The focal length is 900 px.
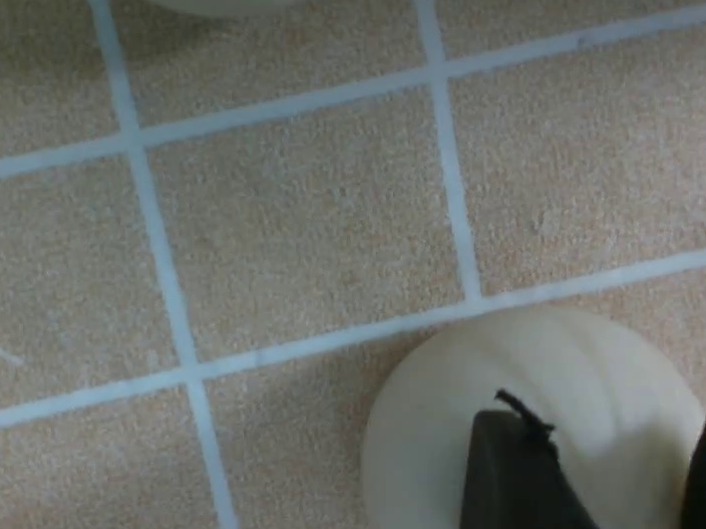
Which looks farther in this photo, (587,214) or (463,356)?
(587,214)

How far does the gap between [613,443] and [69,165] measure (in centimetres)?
8.8

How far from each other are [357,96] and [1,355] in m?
0.070

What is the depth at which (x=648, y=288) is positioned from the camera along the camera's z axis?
0.156 m

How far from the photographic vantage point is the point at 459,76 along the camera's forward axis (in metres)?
0.145

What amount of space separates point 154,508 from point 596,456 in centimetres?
7.3

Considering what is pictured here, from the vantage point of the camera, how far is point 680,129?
0.152 meters

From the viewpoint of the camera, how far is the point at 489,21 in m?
0.144

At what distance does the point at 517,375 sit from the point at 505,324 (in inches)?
0.42

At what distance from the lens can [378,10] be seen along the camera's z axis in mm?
141

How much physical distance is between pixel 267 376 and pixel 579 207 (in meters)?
0.058

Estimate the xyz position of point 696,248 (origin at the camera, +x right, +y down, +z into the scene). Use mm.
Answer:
(57, -3, 156)

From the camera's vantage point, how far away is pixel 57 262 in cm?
13.9

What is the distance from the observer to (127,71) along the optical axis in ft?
0.446

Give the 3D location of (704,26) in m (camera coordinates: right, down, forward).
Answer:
(0.055, -0.038, 0.150)

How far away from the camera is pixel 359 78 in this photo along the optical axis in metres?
0.142

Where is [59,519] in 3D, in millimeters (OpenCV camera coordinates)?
(-49, 43, 147)

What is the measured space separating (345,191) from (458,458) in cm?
4.6

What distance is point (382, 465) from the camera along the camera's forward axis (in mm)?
134
